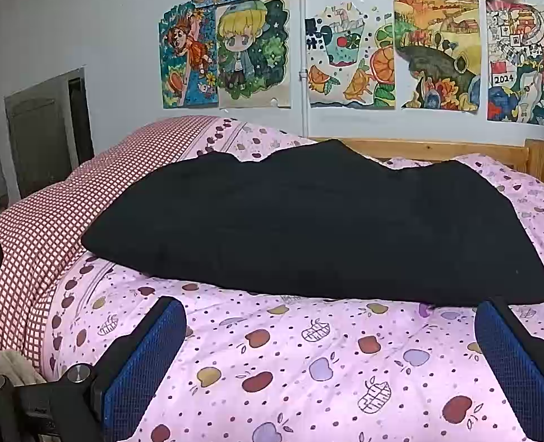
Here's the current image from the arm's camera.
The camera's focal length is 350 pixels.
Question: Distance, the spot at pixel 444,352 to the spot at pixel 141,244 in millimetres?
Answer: 321 millimeters.

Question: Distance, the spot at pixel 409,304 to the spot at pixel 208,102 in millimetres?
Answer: 1017 millimeters.

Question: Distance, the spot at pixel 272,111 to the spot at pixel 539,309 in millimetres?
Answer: 952 millimeters.

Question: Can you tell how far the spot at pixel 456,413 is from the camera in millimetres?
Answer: 165 millimeters.

